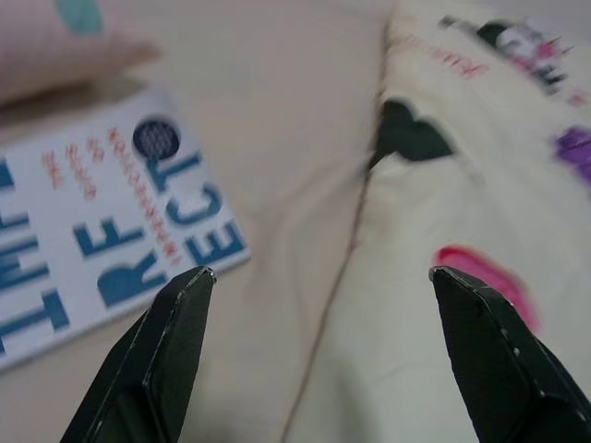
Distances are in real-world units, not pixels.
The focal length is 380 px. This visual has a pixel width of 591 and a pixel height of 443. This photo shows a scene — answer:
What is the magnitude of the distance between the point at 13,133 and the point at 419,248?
13.30 inches

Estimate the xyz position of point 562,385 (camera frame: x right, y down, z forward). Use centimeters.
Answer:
(4.6, 2.9, 6.6)

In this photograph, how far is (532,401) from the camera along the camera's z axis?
6.6cm

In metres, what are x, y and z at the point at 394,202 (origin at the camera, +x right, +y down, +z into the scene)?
(0.076, -0.014, 0.303)

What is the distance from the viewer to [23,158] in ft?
0.831

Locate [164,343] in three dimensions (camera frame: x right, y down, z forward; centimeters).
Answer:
(-2.7, 2.4, 7.3)

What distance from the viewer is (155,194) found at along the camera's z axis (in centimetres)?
27.0

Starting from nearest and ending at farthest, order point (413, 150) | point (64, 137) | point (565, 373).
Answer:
point (565, 373), point (64, 137), point (413, 150)

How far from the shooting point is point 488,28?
0.645m

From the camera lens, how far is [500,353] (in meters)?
0.076

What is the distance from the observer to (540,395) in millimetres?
65

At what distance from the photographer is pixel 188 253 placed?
10.27 inches

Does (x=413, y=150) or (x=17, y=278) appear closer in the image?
(x=17, y=278)

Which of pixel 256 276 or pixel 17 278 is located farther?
pixel 256 276

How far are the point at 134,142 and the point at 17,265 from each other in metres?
0.110

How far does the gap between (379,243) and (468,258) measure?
6.4cm

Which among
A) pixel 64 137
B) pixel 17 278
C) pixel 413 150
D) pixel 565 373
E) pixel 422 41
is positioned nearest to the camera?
pixel 565 373

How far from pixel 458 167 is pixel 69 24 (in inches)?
13.96

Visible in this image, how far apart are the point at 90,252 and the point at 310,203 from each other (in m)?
0.180

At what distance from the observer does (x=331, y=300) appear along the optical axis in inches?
10.99

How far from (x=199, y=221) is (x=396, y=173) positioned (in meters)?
0.178

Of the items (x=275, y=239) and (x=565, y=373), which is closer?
(x=565, y=373)

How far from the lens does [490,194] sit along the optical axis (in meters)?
0.335
